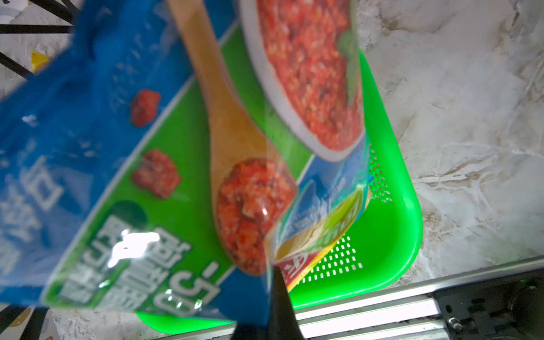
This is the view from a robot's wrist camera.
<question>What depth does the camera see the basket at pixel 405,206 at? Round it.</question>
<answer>0.18 meters from the camera.</answer>
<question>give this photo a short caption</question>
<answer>food packaging above a green basket</answer>
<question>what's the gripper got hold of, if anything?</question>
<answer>a blue and green food bag</answer>
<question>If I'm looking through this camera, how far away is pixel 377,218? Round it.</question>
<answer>0.22 meters.</answer>
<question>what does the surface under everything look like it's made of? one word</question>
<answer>marble</answer>
